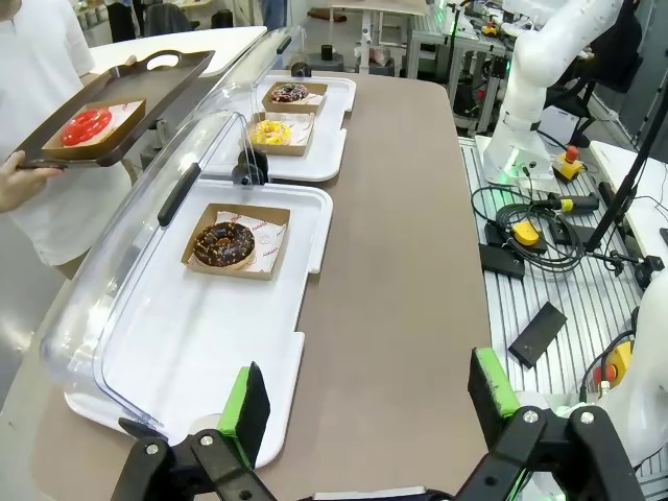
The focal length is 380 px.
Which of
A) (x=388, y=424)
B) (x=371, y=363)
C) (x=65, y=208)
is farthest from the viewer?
(x=65, y=208)

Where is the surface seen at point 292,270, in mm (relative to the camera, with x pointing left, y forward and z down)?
(59, 552, 22)

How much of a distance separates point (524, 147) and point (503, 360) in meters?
0.580

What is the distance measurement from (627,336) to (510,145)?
563 mm

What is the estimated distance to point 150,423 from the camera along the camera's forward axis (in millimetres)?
353

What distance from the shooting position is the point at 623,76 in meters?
1.939

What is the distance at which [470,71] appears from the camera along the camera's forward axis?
2597 millimetres

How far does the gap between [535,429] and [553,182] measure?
1063 millimetres

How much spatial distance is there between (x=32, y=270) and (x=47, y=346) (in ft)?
6.192

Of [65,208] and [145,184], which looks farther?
[65,208]

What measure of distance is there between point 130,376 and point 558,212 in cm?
98.4

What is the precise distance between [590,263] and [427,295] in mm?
532

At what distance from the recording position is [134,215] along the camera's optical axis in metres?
0.378

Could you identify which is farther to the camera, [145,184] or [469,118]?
[469,118]

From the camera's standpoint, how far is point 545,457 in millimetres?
84

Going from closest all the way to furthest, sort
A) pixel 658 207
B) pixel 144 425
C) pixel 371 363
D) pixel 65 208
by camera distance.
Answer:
pixel 144 425, pixel 371 363, pixel 65 208, pixel 658 207

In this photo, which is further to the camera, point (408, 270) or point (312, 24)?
point (312, 24)

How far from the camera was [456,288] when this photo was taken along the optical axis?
0.543 meters

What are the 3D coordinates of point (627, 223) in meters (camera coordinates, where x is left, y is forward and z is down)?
(-0.840, 0.845, -0.091)

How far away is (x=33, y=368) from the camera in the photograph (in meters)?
1.305

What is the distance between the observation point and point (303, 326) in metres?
0.500

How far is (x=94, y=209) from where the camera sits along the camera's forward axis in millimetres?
743

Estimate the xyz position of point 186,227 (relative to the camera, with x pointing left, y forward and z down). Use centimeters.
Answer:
(24.8, 60.7, -4.8)
